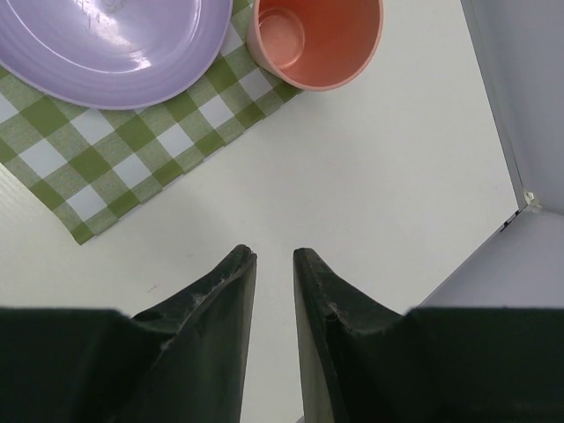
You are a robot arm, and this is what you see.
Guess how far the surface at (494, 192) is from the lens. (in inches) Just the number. 20.8
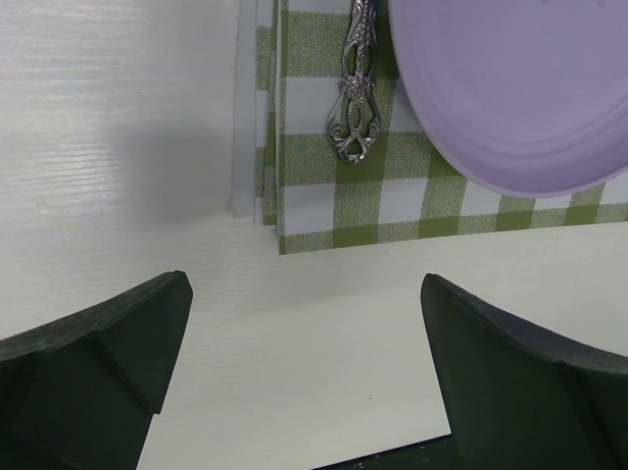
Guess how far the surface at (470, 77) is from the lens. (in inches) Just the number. 7.0
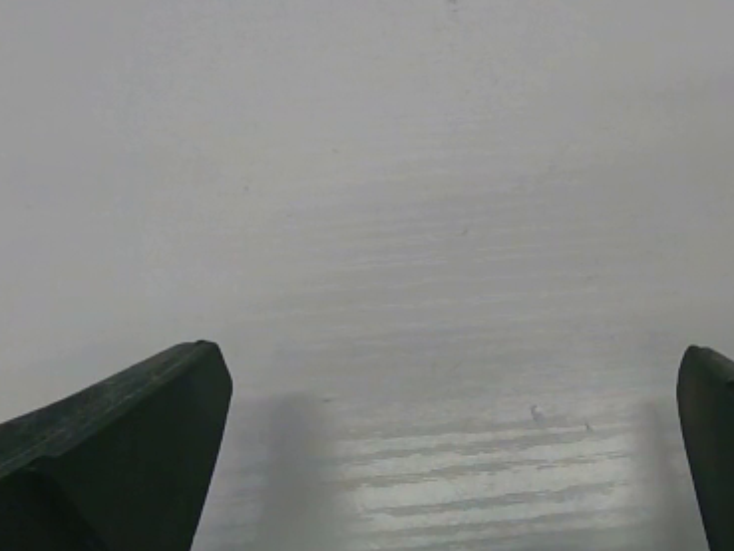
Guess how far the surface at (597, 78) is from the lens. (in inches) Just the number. 7.9
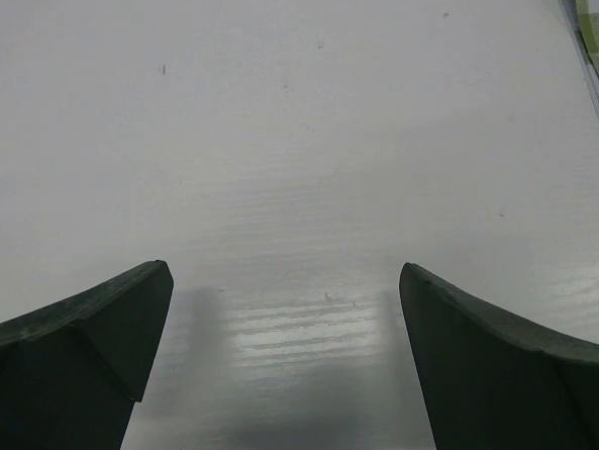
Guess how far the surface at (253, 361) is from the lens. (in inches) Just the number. 6.7
